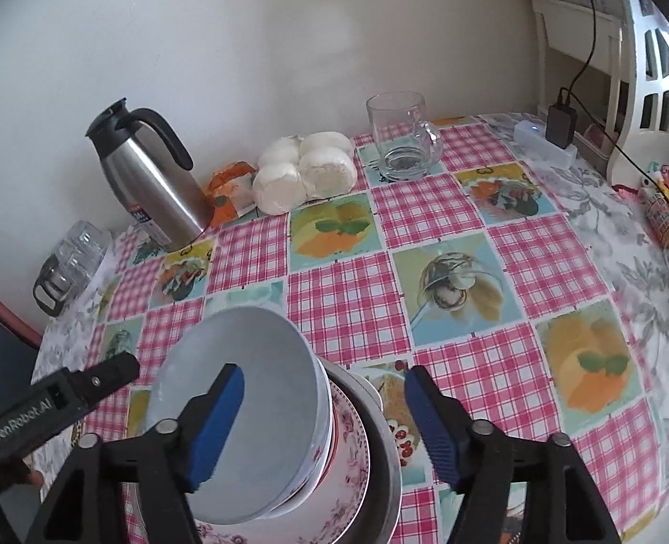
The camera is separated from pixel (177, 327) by 35.3 cm.
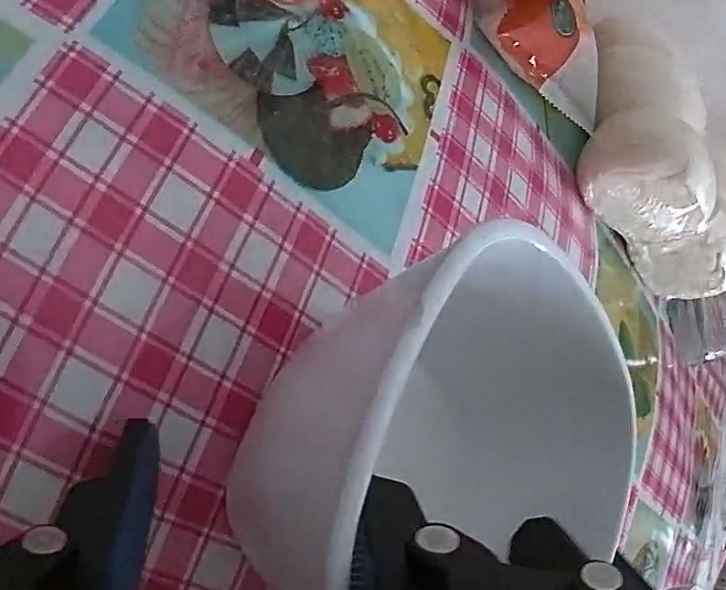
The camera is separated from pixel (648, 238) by 29.6 cm.
